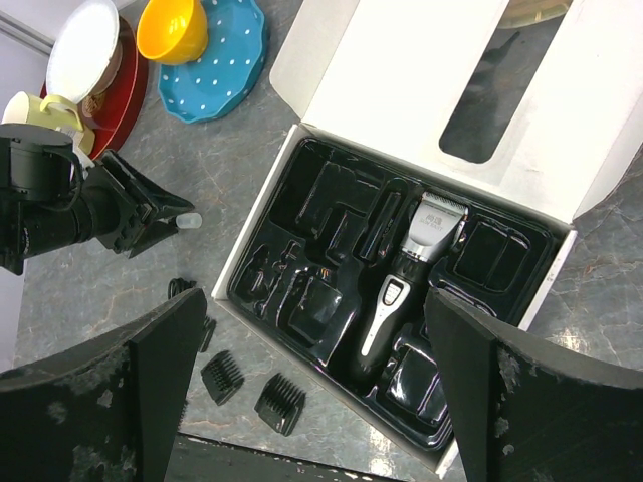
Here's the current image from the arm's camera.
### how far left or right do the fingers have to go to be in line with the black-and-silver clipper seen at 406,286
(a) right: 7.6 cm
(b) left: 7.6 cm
(a)

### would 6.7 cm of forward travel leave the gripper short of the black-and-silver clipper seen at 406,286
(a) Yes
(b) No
(a)

